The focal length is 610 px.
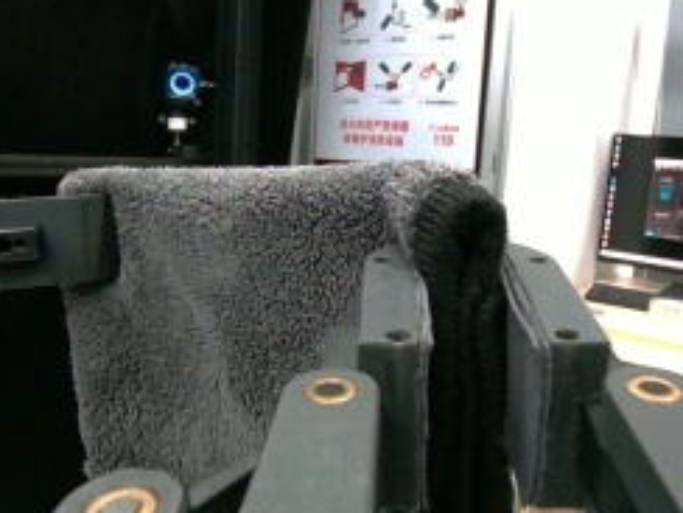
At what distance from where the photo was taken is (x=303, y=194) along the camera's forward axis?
0.13 metres

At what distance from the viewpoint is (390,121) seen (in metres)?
1.54

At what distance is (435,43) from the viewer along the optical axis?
4.711ft

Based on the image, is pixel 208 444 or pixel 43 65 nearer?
pixel 208 444

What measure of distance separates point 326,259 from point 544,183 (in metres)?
1.39

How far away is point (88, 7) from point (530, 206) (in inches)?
41.35

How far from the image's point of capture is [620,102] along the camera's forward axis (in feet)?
5.41

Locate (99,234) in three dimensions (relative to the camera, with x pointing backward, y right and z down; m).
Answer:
(-0.175, -0.066, -0.006)

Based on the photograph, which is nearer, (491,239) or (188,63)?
(491,239)

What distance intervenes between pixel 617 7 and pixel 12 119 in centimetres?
147.9

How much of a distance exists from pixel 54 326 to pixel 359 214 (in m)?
1.54

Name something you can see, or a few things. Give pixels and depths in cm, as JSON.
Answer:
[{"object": "towel", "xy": [228, 309], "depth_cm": 16.4}]

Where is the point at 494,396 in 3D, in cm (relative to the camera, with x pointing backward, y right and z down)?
(-8.9, 2.3, 2.1)

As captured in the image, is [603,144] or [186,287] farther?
[603,144]

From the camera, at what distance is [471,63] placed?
1.38 meters

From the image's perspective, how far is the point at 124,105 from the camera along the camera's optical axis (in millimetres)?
1418

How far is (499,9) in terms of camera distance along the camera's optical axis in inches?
51.69

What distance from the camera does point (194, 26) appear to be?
151.2 centimetres
